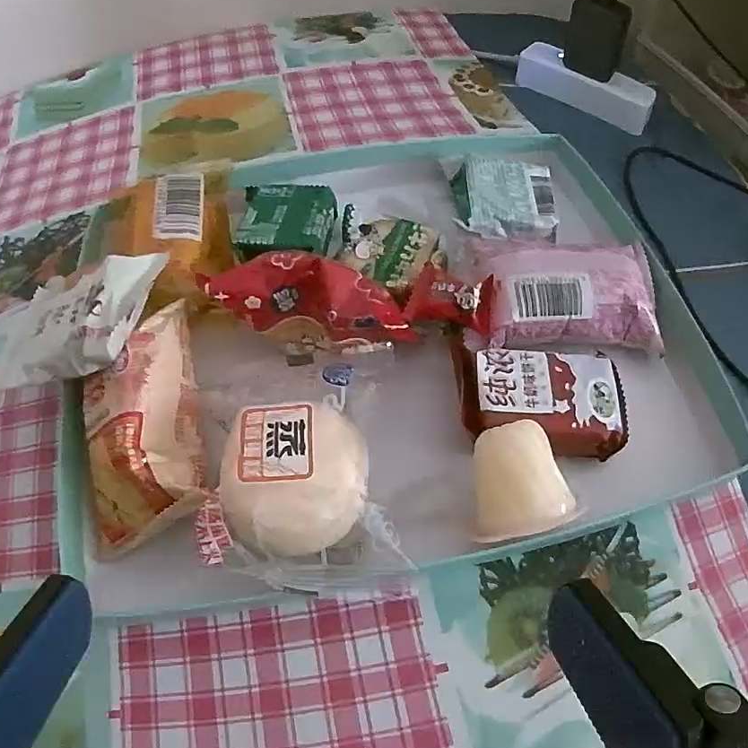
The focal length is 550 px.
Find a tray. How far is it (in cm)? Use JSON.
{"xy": [691, 439], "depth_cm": 22.0}
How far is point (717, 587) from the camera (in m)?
0.19
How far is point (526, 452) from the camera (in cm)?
18.3
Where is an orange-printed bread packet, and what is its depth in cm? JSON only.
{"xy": [143, 406], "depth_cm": 20.2}
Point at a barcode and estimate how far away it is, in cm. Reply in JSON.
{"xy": [178, 192], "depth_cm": 25.8}
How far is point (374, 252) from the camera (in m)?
0.26
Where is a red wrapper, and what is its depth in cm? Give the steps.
Location: (297, 298)
Edges: (201, 285), (401, 311)
Apparent size = sqrt((401 - 201)^2 + (311 - 285)^2) = 202 px
Physical size ≈ 7.9 cm
Depth = focal length * physical size / apparent size = 550 * 7.9 / 202 = 21.5 cm
